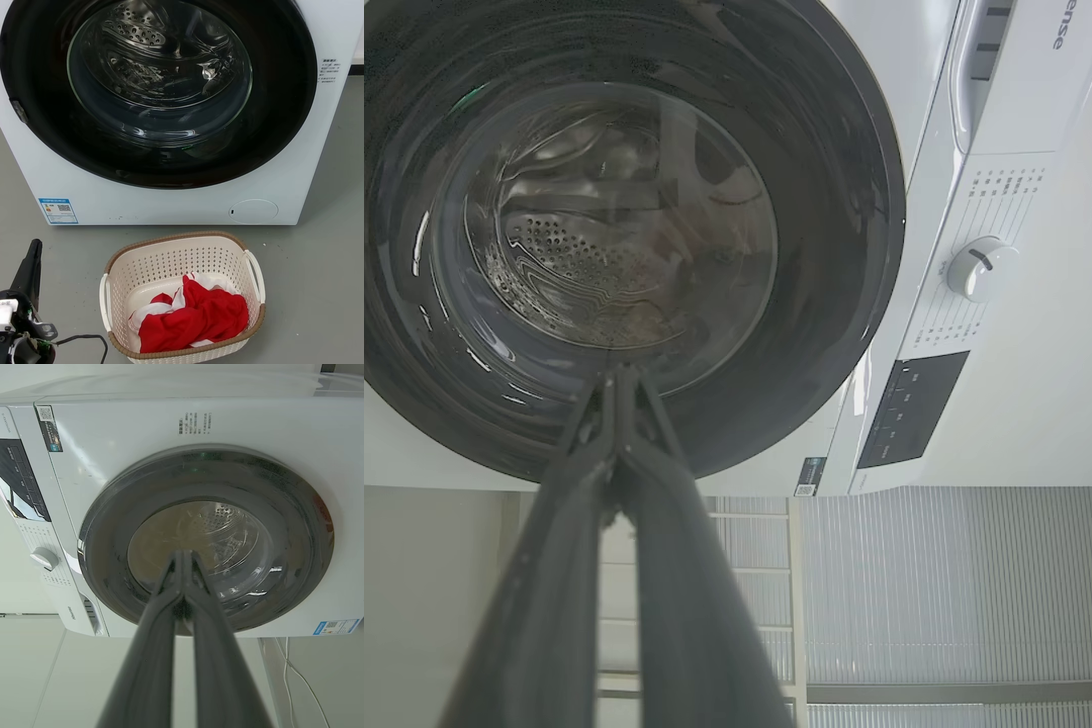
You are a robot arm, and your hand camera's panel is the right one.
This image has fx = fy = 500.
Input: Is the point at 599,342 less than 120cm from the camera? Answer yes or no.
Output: Yes
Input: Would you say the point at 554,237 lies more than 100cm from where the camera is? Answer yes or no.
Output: No
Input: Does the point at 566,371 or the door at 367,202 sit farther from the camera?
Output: The point at 566,371
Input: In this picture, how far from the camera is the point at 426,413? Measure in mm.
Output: 449mm
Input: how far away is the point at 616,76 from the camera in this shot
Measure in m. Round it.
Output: 0.36m
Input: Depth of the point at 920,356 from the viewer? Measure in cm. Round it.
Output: 55cm
